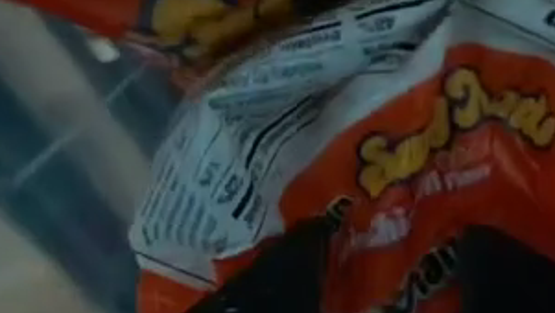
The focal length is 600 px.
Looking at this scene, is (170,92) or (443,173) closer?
(443,173)

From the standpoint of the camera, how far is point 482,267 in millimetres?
89

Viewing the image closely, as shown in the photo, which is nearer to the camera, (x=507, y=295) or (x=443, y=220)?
(x=507, y=295)

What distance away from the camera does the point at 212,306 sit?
0.240 feet

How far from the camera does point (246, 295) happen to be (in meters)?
0.076

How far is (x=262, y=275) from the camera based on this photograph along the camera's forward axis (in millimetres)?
82

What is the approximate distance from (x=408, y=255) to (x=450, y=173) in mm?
17

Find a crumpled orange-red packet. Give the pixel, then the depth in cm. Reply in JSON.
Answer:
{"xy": [489, 162], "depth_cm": 10.7}

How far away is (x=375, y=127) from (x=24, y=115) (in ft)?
0.513

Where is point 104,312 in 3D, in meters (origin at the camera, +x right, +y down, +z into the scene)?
(-0.073, 0.066, 0.264)

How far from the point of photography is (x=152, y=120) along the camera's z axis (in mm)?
218

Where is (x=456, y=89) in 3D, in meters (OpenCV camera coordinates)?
(0.033, -0.012, 0.107)

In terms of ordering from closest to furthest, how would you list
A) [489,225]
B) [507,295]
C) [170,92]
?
[507,295]
[489,225]
[170,92]

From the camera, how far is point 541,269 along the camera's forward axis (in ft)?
0.259

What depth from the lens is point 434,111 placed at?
0.108m

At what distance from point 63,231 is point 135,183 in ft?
0.131

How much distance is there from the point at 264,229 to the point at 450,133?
0.130 feet

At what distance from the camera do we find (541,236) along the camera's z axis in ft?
0.348
